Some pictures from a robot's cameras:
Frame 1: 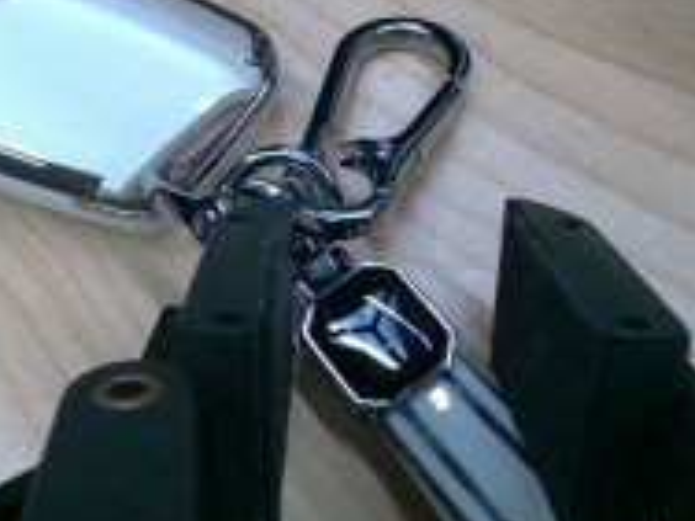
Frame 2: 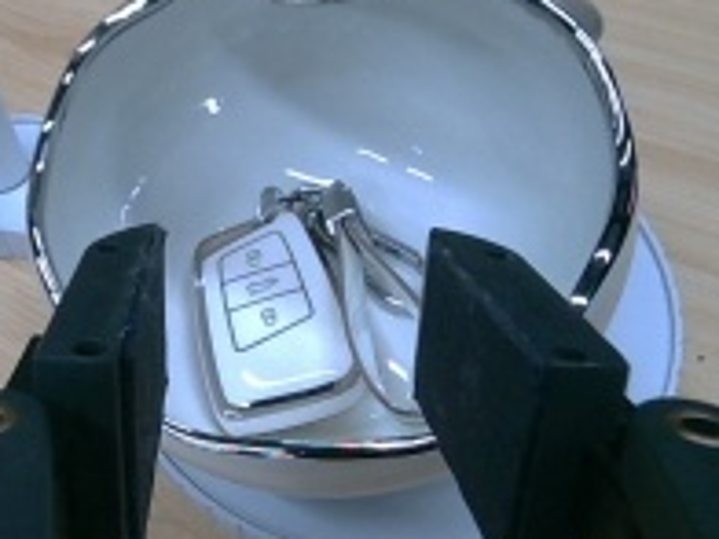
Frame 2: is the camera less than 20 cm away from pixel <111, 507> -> Yes.
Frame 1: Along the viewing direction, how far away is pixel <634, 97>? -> 12.9 cm.
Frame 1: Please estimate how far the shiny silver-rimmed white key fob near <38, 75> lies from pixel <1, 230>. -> 2.4 cm.
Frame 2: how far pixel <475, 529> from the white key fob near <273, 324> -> 7.2 cm.
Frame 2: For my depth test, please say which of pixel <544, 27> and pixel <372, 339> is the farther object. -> Pixel <372, 339>.
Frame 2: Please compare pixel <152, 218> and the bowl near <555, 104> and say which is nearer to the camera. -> The bowl near <555, 104>.
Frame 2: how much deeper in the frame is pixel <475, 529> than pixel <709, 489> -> 13.7 cm.
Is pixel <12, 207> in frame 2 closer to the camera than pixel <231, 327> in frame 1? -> No.
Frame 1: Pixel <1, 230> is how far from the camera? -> 12.0 cm.
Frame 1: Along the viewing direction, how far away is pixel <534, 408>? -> 8.7 cm.
